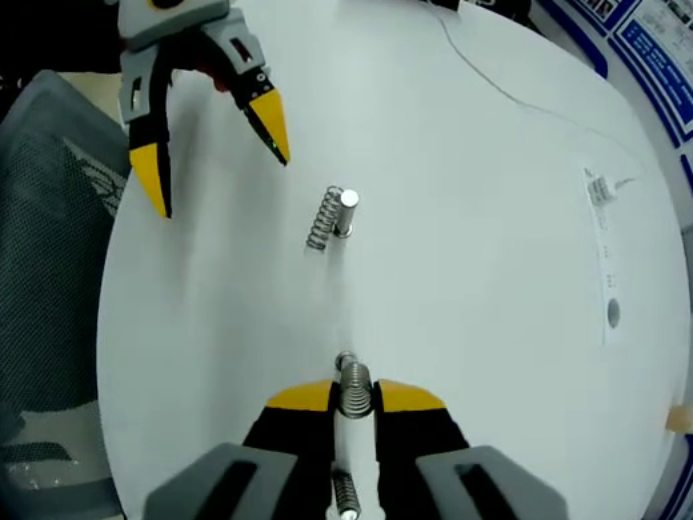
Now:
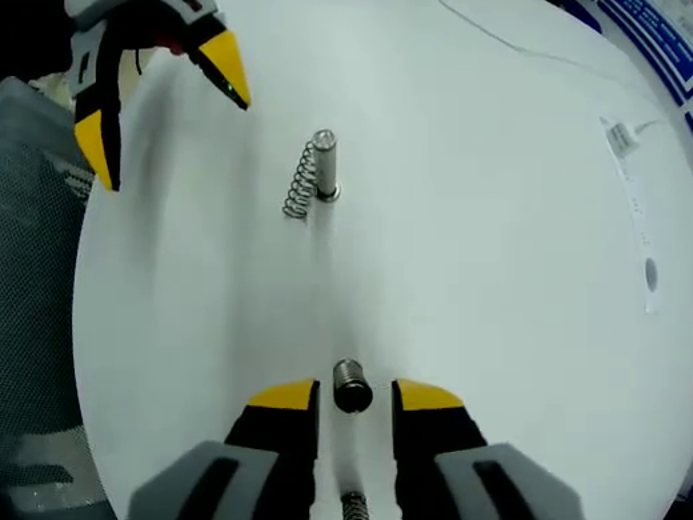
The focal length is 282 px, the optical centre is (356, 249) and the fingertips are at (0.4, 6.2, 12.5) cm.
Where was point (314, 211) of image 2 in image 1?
[331, 244]
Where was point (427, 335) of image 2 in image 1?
[411, 348]
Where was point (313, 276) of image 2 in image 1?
[327, 297]
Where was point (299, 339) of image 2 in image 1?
[311, 347]
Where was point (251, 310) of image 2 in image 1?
[273, 322]
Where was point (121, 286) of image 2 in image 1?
[152, 295]
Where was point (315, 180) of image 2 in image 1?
[334, 220]
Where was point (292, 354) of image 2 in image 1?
[301, 359]
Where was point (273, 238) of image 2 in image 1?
[295, 265]
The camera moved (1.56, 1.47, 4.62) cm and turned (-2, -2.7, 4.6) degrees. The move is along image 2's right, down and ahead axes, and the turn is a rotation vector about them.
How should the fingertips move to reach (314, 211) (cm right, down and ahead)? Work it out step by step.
Match in image 1: (331, 244)
Lens distortion: small
With the camera's turn undone = (331, 244) rotated by (2, 2.7, -4.6) degrees = (344, 236)
Parallax in x = 344 - 314 = 30 px
Pixels from centre = 344 - 356 = -12 px
Depth = (focal length * move right - pixels from centre * move ahead) / parallax = (282 * 1.56 - (-12) * 4.62) / 30 = (439.92 - (-55.44)) / 30 = 495.36 / 30 = 16.5 cm
Right of the camera = (x - centre x) * depth / focal length = (314 - 356) * 16.5 / 282 = -2.5 cm
Down from the camera = (y - centre y) * depth / focal length = (211 - 249) * 16.5 / 282 = -2.2 cm
Offset = (right, down, depth) - fingertips = (-2.5, -2.2, 16.5) - (0.4, 6.2, 12.5) = (-2.9, -8.4, 4.0) cm
Between the fingers? no
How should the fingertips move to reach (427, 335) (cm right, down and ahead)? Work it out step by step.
Match in image 1: (411, 348)
Lens distortion: small
With the camera's turn undone = (411, 348) rotated by (2, 2.7, -4.6) degrees = (432, 333)
Parallax in x = 432 - 427 = 5 px, too small to triangulate
Depth ~ 16.0 cm
Right of the camera ~ 4.2 cm
Down from the camera ~ 5.1 cm
Offset = (right, down, depth) - fingertips = (4.2, 5.1, 16.0) - (0.4, 6.2, 12.5) = (3.8, -1.1, 3.5) cm
Between the fingers? no
